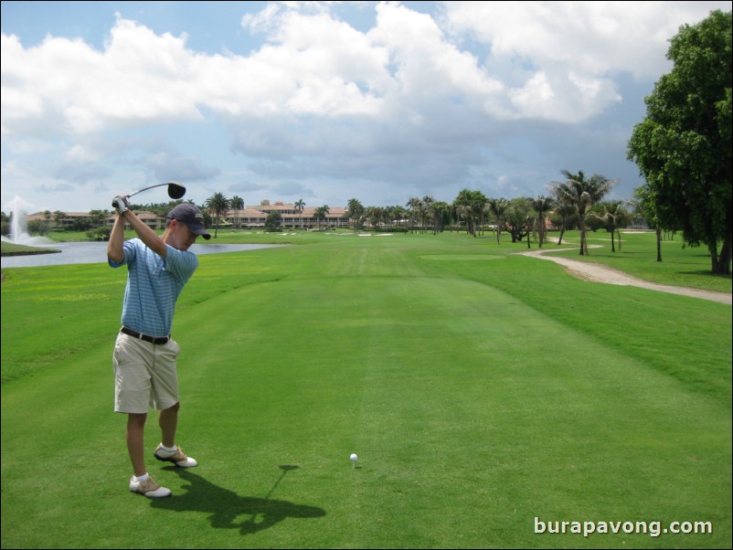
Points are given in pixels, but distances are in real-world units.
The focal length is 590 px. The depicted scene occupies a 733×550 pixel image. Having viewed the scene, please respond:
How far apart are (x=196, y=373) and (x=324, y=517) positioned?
16.8 feet

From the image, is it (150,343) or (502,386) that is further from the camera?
(502,386)

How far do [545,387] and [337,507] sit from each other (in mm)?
3830

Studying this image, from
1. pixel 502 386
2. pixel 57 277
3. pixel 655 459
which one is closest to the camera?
pixel 655 459

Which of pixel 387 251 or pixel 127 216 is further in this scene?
pixel 387 251

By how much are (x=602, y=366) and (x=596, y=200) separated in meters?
58.4

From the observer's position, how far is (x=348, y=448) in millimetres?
5770

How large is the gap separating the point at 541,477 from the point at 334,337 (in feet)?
24.6

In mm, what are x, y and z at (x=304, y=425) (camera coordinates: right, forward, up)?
(-677, 6492, -1649)

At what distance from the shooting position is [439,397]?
736 centimetres

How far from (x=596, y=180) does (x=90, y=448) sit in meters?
62.9

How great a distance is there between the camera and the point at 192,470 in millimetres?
5473

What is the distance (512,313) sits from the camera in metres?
14.7

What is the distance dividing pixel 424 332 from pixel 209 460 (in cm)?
730

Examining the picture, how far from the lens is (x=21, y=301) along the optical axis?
20.0 m

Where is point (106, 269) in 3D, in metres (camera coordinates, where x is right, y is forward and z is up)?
(-15.31, 34.84, 0.35)

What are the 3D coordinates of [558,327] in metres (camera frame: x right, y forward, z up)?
(3.96, 12.17, -1.08)

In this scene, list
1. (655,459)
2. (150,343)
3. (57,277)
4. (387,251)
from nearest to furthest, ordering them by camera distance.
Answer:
1. (655,459)
2. (150,343)
3. (57,277)
4. (387,251)

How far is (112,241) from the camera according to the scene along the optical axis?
525cm

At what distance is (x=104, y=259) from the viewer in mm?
31781

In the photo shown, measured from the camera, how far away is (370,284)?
24.3 metres

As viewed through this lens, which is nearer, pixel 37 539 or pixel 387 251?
pixel 37 539

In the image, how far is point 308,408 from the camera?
279 inches
